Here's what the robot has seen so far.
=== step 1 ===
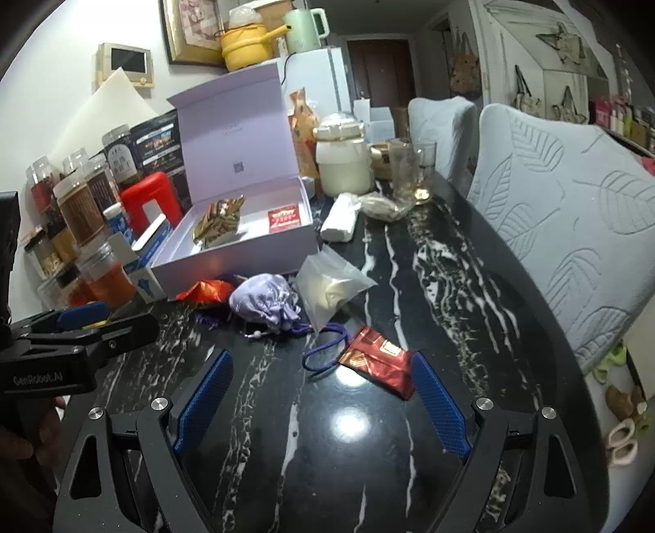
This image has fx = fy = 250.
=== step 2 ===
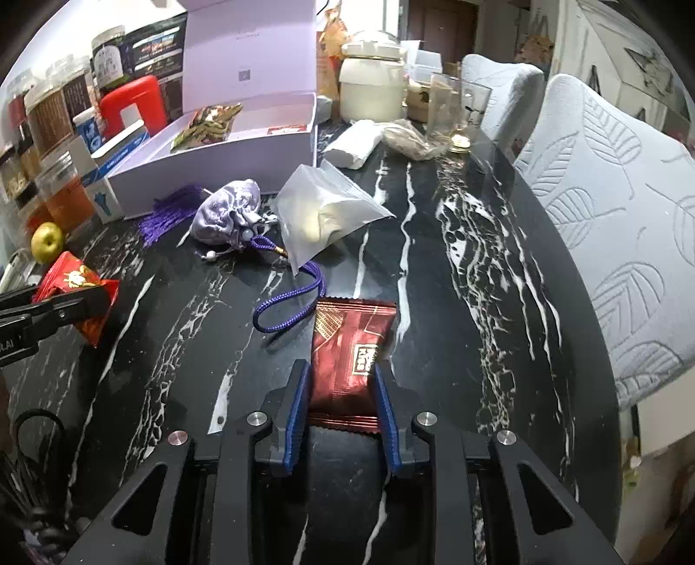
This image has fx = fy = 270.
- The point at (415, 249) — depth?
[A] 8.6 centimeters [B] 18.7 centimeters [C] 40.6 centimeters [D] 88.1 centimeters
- B
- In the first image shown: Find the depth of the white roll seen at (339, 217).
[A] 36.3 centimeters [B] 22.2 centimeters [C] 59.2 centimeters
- A
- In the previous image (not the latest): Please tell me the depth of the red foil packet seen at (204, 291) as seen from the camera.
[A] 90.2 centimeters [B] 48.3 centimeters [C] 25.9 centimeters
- C
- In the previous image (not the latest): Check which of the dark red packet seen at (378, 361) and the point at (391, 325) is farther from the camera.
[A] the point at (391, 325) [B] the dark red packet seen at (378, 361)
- A
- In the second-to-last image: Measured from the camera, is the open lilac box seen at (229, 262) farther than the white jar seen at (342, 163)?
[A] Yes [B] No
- B
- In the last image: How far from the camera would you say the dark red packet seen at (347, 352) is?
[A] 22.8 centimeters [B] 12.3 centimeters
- B
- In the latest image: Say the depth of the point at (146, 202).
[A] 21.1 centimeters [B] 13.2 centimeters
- A
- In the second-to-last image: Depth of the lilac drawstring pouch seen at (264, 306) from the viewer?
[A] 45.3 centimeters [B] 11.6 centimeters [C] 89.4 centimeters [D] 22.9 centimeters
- D
